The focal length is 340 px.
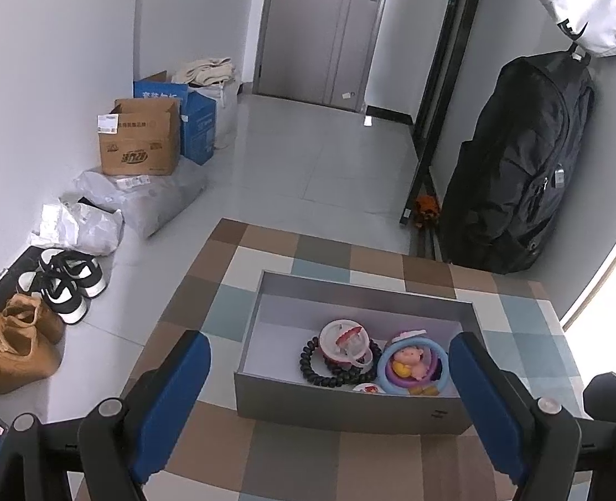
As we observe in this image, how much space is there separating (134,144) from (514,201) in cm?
105.0

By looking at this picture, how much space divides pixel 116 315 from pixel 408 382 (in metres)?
0.756

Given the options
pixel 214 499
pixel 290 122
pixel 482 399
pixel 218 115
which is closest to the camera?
pixel 482 399

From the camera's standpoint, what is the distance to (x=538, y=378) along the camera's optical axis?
275mm

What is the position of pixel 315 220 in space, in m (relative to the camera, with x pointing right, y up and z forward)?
(0.027, 0.108, 1.208)

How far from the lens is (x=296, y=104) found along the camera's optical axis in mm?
2345

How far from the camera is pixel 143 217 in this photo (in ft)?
3.147

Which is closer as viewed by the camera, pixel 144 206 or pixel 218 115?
pixel 144 206

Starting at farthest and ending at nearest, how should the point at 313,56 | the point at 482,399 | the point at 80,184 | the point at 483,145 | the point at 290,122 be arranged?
the point at 313,56 → the point at 290,122 → the point at 80,184 → the point at 483,145 → the point at 482,399

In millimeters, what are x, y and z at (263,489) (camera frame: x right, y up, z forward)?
(-32, -157, 185)

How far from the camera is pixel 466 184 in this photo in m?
0.597

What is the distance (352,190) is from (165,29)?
112.2 cm

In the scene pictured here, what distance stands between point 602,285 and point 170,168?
1.185 m

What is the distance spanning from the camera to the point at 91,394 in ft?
1.905

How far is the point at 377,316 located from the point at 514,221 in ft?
1.254

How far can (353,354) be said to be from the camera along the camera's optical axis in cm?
26.0

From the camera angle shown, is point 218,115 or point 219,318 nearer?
point 219,318

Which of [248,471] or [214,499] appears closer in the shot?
[214,499]

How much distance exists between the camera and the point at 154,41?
3.743ft

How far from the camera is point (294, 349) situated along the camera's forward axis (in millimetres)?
281

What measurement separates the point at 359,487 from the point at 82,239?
976 mm

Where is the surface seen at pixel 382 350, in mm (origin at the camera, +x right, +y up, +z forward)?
(66, -89, 290)

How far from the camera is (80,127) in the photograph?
87.7cm
